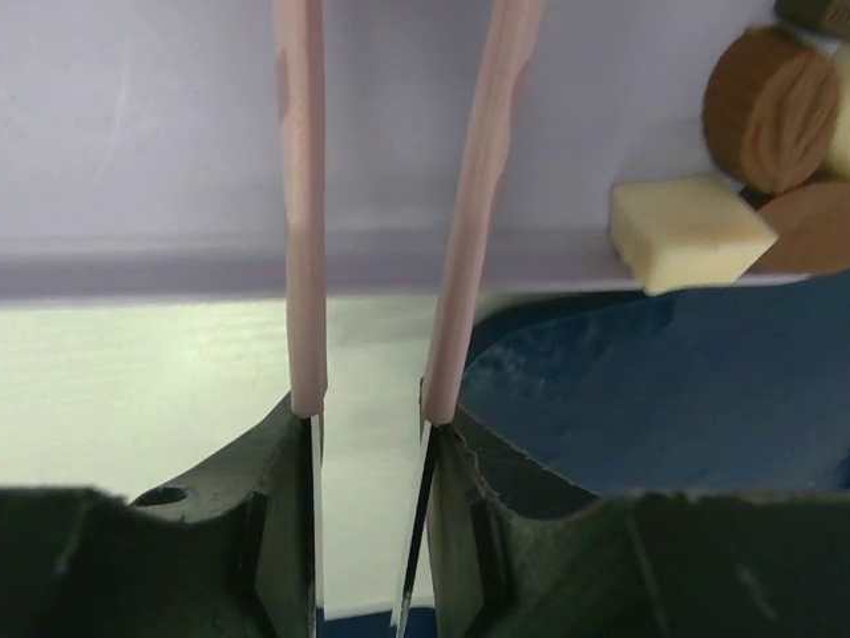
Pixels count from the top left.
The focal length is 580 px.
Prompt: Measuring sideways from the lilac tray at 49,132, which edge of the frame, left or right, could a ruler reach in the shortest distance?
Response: left

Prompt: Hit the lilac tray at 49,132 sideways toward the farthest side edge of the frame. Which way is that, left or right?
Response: right

